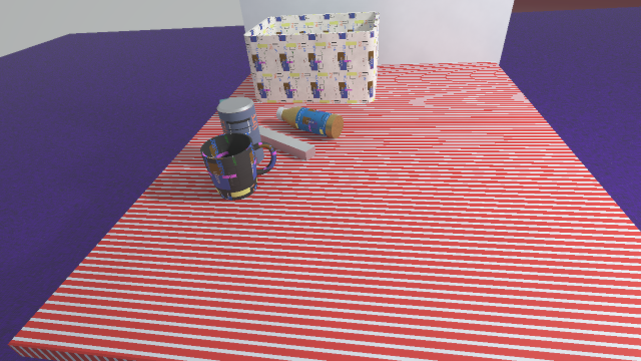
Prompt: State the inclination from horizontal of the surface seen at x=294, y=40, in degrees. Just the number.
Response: 90

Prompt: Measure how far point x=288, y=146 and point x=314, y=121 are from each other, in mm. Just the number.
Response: 85

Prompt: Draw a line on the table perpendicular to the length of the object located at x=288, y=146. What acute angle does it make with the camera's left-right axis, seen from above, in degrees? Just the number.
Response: 47

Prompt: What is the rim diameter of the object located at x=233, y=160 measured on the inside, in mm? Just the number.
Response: 79

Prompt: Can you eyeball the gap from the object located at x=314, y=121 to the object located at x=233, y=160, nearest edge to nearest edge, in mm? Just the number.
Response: 149

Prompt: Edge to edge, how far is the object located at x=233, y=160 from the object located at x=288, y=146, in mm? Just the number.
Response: 70

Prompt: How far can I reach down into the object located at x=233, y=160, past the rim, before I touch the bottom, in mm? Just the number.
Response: 84

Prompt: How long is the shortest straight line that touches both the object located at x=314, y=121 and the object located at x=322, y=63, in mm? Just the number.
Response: 105

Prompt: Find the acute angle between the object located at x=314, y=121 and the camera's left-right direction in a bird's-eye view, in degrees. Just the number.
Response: 33

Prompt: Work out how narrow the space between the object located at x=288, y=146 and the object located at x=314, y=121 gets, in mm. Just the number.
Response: 44

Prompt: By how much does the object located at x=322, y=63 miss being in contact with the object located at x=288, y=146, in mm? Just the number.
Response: 159

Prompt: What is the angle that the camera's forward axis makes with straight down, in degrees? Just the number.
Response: 54

